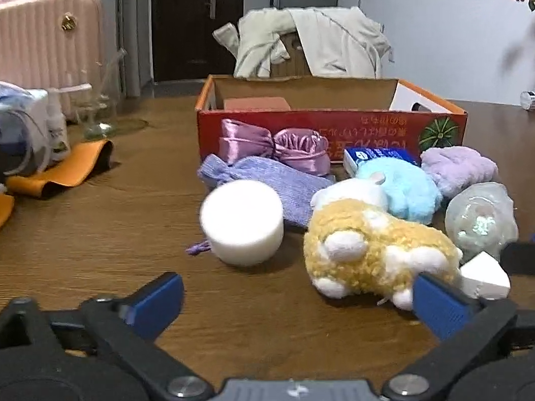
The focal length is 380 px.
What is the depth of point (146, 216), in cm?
32.6
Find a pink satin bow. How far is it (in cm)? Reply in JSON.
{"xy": [276, 146], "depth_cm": 38.8}
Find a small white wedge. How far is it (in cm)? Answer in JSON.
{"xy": [486, 275], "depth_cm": 23.0}
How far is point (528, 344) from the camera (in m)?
0.079
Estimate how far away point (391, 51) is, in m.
2.018
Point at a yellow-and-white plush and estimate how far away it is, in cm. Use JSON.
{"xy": [377, 250], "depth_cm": 21.8}
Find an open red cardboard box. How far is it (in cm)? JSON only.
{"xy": [332, 133], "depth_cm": 42.0}
